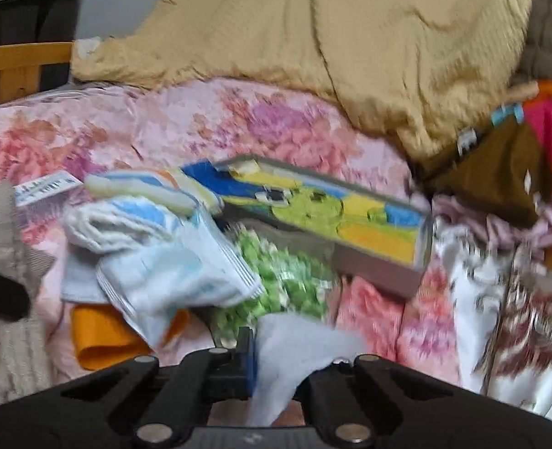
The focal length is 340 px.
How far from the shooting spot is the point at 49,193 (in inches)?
13.12

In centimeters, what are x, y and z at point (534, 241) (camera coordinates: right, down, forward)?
(39.4, 1.6, 40.4)

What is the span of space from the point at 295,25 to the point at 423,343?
0.875 m

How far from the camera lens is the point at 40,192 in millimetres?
329

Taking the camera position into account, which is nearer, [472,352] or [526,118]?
[472,352]

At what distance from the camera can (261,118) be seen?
2.334 ft

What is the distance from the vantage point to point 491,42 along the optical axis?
57.8 cm

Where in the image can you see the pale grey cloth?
(291, 356)

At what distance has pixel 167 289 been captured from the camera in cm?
19.9

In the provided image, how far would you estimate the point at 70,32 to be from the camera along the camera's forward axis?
1.255 m

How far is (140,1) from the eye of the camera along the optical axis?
1.145m

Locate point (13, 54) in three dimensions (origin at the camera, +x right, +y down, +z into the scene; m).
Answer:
(-0.552, -0.386, 0.496)

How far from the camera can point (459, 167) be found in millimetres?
527

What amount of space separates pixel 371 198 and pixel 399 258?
176 millimetres

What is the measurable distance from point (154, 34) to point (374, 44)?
2.230 feet

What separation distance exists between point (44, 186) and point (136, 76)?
532 mm

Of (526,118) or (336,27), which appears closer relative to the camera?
(526,118)

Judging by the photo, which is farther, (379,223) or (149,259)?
(379,223)
